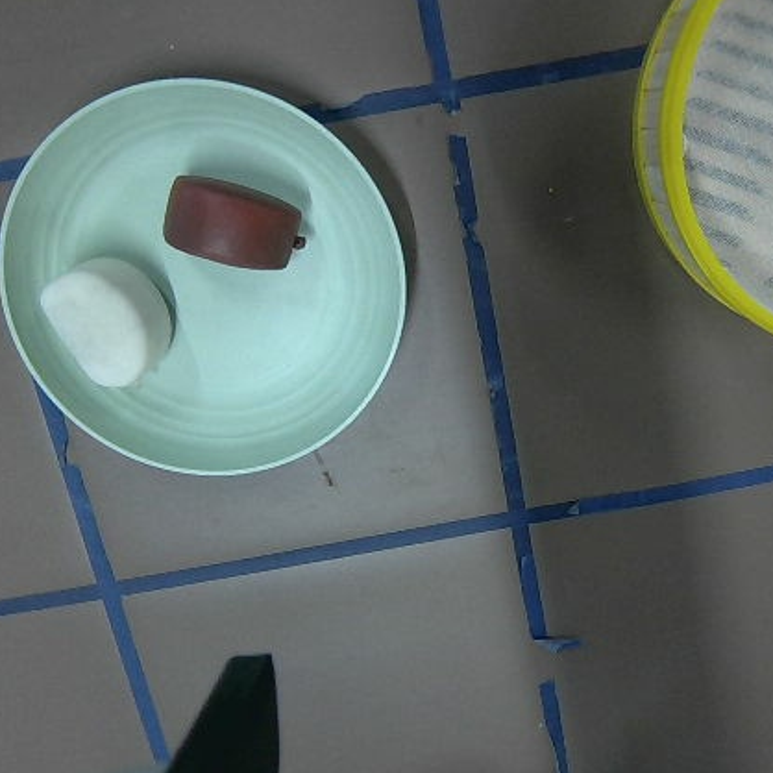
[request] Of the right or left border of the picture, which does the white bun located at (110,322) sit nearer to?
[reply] Left.
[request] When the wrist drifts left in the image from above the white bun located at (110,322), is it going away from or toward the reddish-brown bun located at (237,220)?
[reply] Away from.
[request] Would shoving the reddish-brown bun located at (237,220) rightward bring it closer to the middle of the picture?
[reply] Yes.
